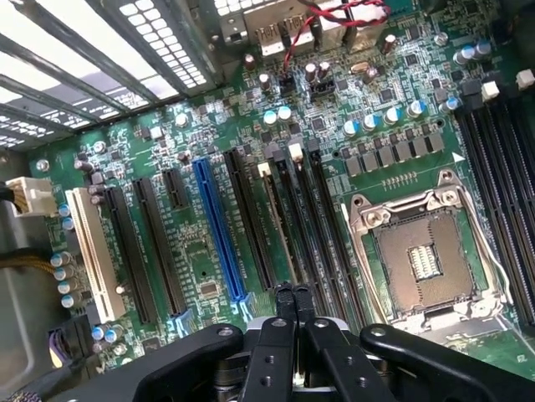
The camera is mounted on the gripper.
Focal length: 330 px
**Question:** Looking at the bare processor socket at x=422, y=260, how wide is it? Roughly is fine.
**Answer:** 77 millimeters.

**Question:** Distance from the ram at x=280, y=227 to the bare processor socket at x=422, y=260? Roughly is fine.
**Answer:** 90 millimeters.

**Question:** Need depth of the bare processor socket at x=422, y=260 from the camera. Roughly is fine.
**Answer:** 202 millimeters.

